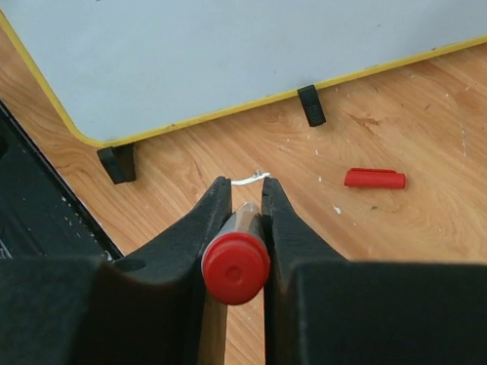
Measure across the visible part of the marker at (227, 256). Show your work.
Real size ≈ 1.2 cm
Edge pixels: (201, 262), (267, 248)
Apparent size = √((267 - 201)² + (262 - 248)²) = 67 px
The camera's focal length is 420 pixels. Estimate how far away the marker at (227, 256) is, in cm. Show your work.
Depth = focal length · real size / apparent size = 420 · 1.2 / 67 = 7.5 cm
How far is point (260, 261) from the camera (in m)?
0.075
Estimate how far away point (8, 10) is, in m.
0.267
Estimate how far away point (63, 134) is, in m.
0.383
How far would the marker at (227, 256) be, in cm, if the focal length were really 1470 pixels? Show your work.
Depth = focal length · real size / apparent size = 1470 · 1.2 / 67 = 26.3 cm
